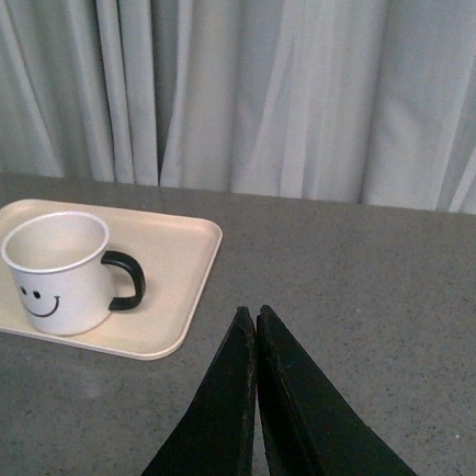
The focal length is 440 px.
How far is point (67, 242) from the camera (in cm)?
43.7
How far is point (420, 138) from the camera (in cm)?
52.7
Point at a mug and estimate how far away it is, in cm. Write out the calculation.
Position in the image: (55, 253)
Edge pixels: (46, 214), (99, 322)
Size in the image = sqrt((99 - 46)^2 + (322 - 214)^2) = 120 px
Real size ≈ 11.8 cm
Depth = focal length * real size / size in the image = 440 * 11.8 / 120 = 43.3 cm
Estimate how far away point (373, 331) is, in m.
0.416
